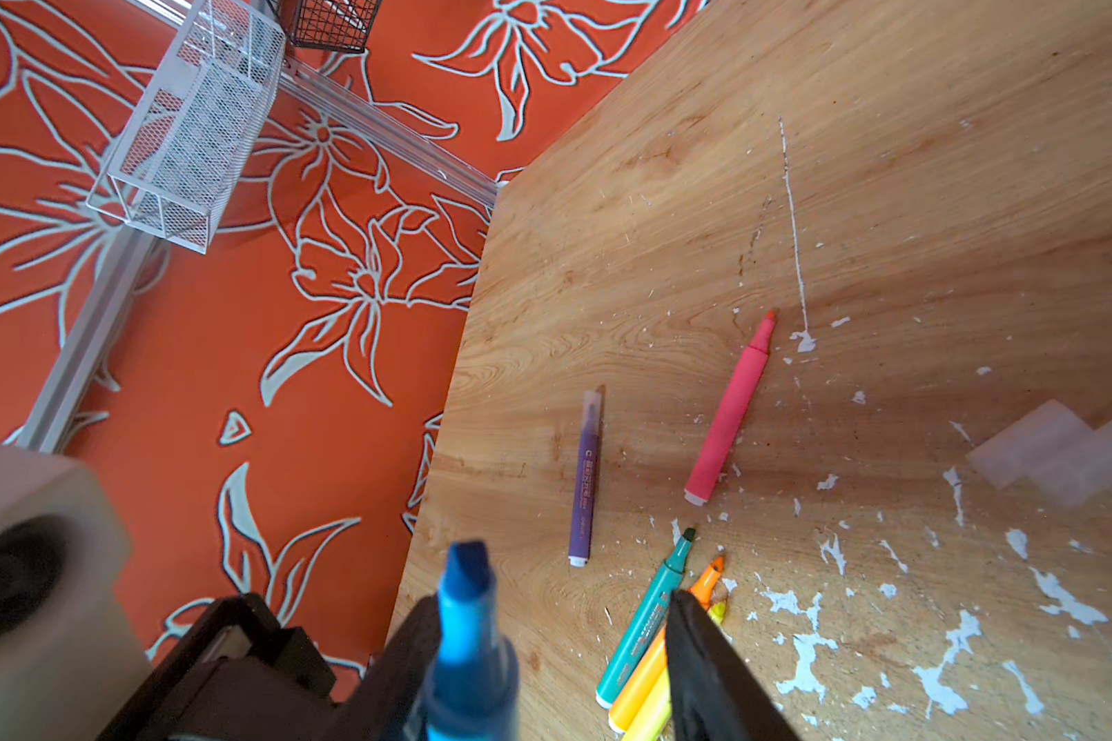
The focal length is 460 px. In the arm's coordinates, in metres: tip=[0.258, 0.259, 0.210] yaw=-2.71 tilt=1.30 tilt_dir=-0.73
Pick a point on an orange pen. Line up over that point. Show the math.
Orange pen: at (704, 579)
Where the gripper would land: (947, 655)
Offset right in the picture: about -0.102 m
Offset up in the picture: about 0.040 m
Picture right, in the arm's axes = (cos(yaw), sin(yaw)) = (cos(-2.71), sin(-2.71)) = (-0.908, -0.418)
Picture up, in the arm's axes = (-sin(yaw), cos(yaw)) = (0.418, -0.908)
Move = offset right * picture right + offset up * picture up = -0.102 * (-0.908, -0.418) + 0.040 * (0.418, -0.908) = (0.109, 0.006) m
Goal = tip + move = (0.258, 0.259) + (0.109, 0.006) = (0.367, 0.265) m
Length of the move = sqrt(0.109^2 + 0.006^2) = 0.109 m
Already lined up (within 0.02 m)? 0.109 >= 0.02, so no
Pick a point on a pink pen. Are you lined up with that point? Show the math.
Pink pen: at (732, 417)
Where the gripper would land: (947, 655)
Offset right in the picture: about -0.060 m
Offset up in the picture: about 0.121 m
Picture right, in the arm's axes = (cos(yaw), sin(yaw)) = (cos(-2.71), sin(-2.71)) = (-0.908, -0.418)
Picture up, in the arm's axes = (-sin(yaw), cos(yaw)) = (0.418, -0.908)
Move = offset right * picture right + offset up * picture up = -0.060 * (-0.908, -0.418) + 0.121 * (0.418, -0.908) = (0.105, -0.085) m
Goal = tip + move = (0.258, 0.259) + (0.105, -0.085) = (0.363, 0.174) m
Length of the move = sqrt(0.105^2 + (-0.085)^2) = 0.135 m
Lined up (within 0.02 m)? 0.135 >= 0.02, so no
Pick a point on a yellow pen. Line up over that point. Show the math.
Yellow pen: at (642, 731)
Where the gripper would land: (947, 655)
Offset right in the picture: about -0.162 m
Offset up in the picture: about -0.027 m
Picture right, in the arm's axes = (cos(yaw), sin(yaw)) = (cos(-2.71), sin(-2.71)) = (-0.908, -0.418)
Picture up, in the arm's axes = (-sin(yaw), cos(yaw)) = (0.418, -0.908)
Move = offset right * picture right + offset up * picture up = -0.162 * (-0.908, -0.418) + (-0.027) * (0.418, -0.908) = (0.136, 0.092) m
Goal = tip + move = (0.258, 0.259) + (0.136, 0.092) = (0.394, 0.351) m
Length of the move = sqrt(0.136^2 + 0.092^2) = 0.164 m
Already lined up (within 0.02 m)? 0.164 >= 0.02, so no
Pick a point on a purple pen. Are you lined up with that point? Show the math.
Purple pen: at (587, 476)
Where the gripper would land: (947, 655)
Offset right in the picture: about -0.200 m
Offset up in the picture: about 0.130 m
Picture right, in the arm's axes = (cos(yaw), sin(yaw)) = (cos(-2.71), sin(-2.71)) = (-0.908, -0.418)
Picture up, in the arm's axes = (-sin(yaw), cos(yaw)) = (0.418, -0.908)
Move = offset right * picture right + offset up * picture up = -0.200 * (-0.908, -0.418) + 0.130 * (0.418, -0.908) = (0.236, -0.034) m
Goal = tip + move = (0.258, 0.259) + (0.236, -0.034) = (0.494, 0.225) m
Length of the move = sqrt(0.236^2 + (-0.034)^2) = 0.238 m
Lined up (within 0.02 m)? 0.238 >= 0.02, so no
